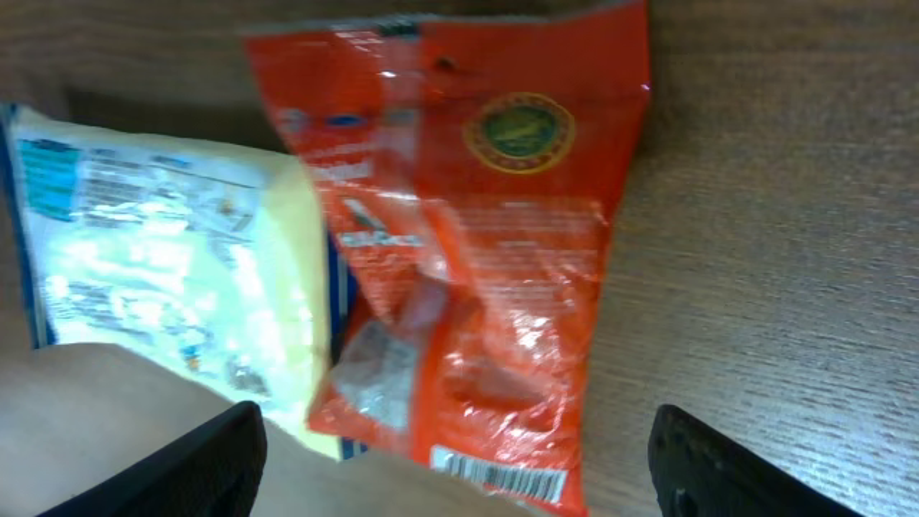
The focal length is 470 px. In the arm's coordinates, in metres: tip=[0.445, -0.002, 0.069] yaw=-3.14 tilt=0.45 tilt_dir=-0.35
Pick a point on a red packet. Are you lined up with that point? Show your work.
Red packet: at (481, 246)
Spot straight below the gripper: (514, 346)
Gap right in the image ≈ -0.010 m
Gap up in the image ≈ 0.028 m
Image right, in the arm's axes = (cos(yaw), sin(yaw)) = (cos(-3.14), sin(-3.14)) = (-1.000, -0.002)
Image up, in the arm's axes = (-sin(yaw), cos(yaw)) = (0.002, -1.000)
Move = gap right × image right + gap up × image up = -0.010 × (-1.000, -0.002) + 0.028 × (0.002, -1.000) = (0.010, -0.028) m
Target = tip + move = (0.445, -0.002) + (0.010, -0.028) = (0.455, -0.030) m
Distance to move = √(0.010² + (-0.028)²) = 0.030 m
Lined up (within 0.02 m)? 0.030 ≥ 0.02, so no
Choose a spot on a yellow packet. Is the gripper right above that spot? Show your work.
Yellow packet: at (174, 266)
Spot straight below the gripper: (514, 346)
Gap right in the image ≈ -0.154 m
Gap up in the image ≈ 0.000 m
Image right, in the arm's axes = (cos(yaw), sin(yaw)) = (cos(-3.14), sin(-3.14)) = (-1.000, -0.002)
Image up, in the arm's axes = (-sin(yaw), cos(yaw)) = (0.002, -1.000)
Move = gap right × image right + gap up × image up = -0.154 × (-1.000, -0.002) + 0.000 × (0.002, -1.000) = (0.154, 0.000) m
Target = tip + move = (0.445, -0.002) + (0.154, 0.000) = (0.599, -0.002) m
Distance to move = √(0.154² + 0.000²) = 0.154 m
Lined up (within 0.02 m)? 0.154 ≥ 0.02, so no
